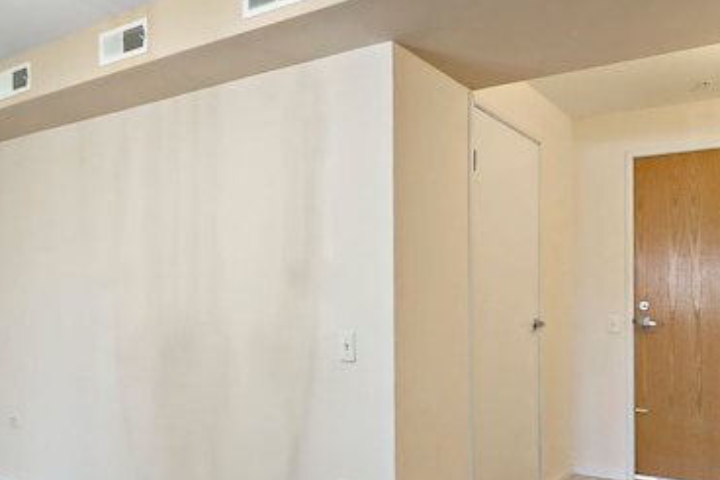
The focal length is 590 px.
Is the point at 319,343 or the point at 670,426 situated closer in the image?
the point at 319,343

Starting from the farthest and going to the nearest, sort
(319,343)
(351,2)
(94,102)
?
(94,102), (319,343), (351,2)

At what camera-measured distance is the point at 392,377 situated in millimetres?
2349

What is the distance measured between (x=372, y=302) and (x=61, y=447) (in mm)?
2546

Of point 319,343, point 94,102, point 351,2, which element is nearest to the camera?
point 351,2

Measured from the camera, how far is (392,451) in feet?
7.63

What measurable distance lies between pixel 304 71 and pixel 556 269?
214cm

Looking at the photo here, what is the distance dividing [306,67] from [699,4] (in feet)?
5.24

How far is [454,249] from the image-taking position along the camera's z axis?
9.06 ft

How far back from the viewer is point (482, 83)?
2923 millimetres

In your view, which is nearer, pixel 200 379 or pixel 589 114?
pixel 200 379

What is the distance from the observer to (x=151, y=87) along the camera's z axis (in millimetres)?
3182

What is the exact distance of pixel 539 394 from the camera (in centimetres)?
353

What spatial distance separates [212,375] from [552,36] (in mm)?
2190

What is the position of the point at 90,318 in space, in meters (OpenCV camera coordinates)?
(-1.55, 0.47, 3.68)

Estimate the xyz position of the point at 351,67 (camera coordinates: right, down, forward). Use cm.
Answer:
(-2, -72, 260)

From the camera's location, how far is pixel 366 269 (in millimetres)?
2464

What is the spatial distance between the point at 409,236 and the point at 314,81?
82 centimetres

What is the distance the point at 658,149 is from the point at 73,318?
3857mm

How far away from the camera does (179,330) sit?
3190 mm

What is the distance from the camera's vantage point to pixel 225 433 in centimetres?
291

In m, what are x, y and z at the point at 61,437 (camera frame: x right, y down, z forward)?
(-1.81, 1.23, 3.83)
